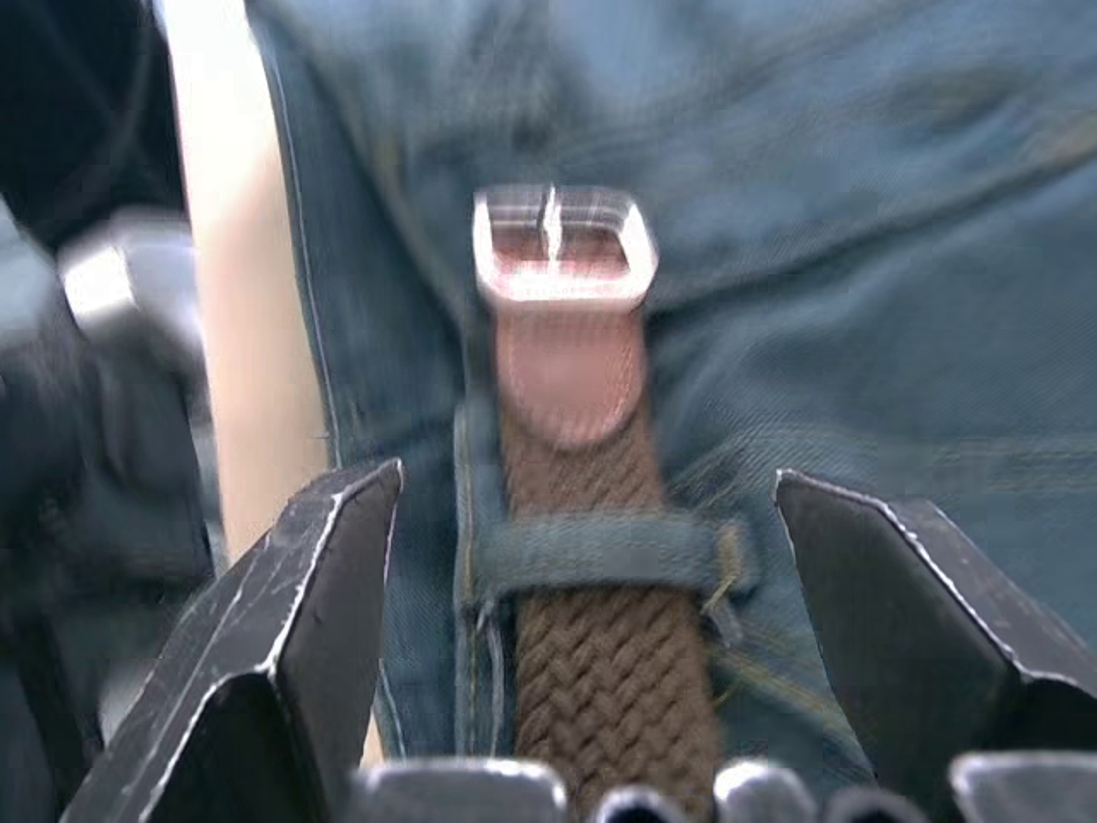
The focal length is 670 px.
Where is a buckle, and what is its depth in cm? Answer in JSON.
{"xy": [554, 249], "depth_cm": 17.3}
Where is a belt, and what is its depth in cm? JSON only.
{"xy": [614, 710], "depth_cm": 12.6}
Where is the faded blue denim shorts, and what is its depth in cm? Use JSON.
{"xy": [863, 175], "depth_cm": 17.7}
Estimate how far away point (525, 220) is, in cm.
17.8
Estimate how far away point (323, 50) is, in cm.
18.7
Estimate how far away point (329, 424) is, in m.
0.172
